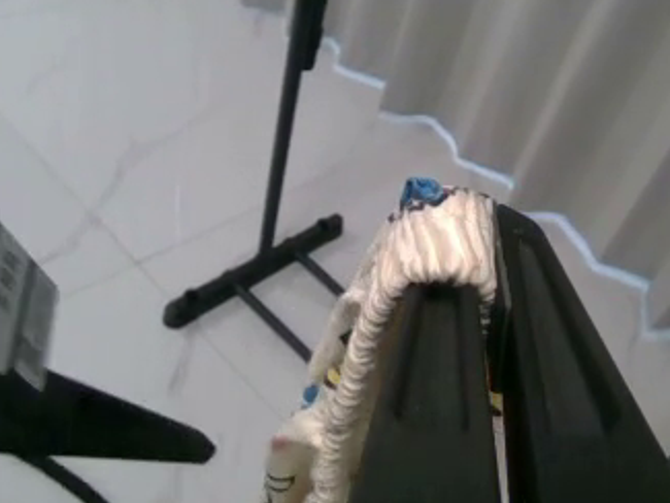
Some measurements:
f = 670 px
How far back from the lens is the point at x=9, y=493? (in feet)

3.1 ft

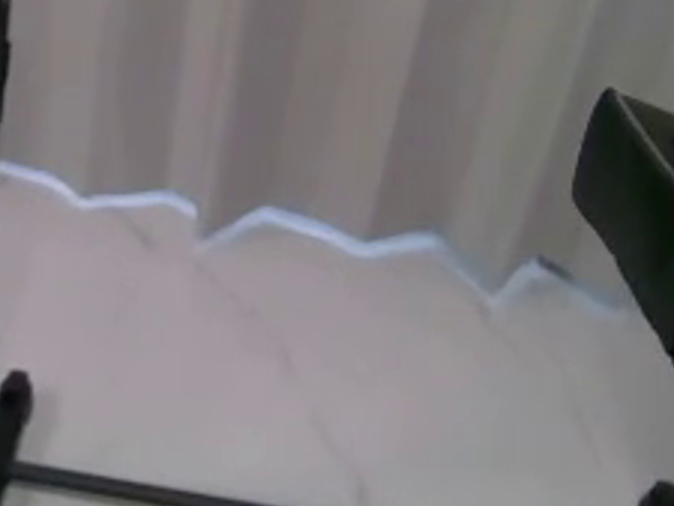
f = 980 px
How far back from the lens is the point at x=339, y=244? (in feet)

4.8 ft

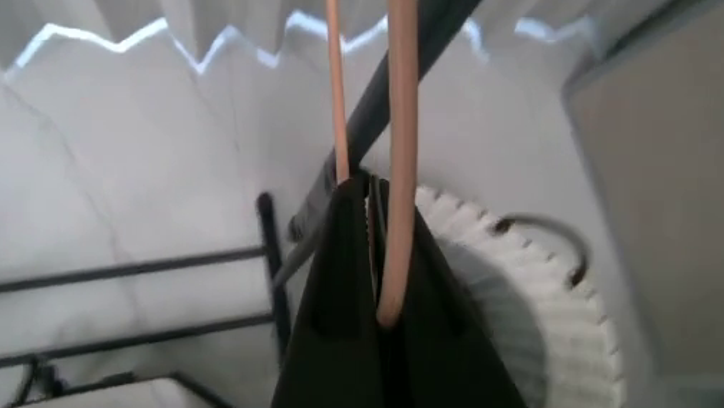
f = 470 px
How far back from the lens is the point at x=698, y=161? (in feet)

3.5 ft

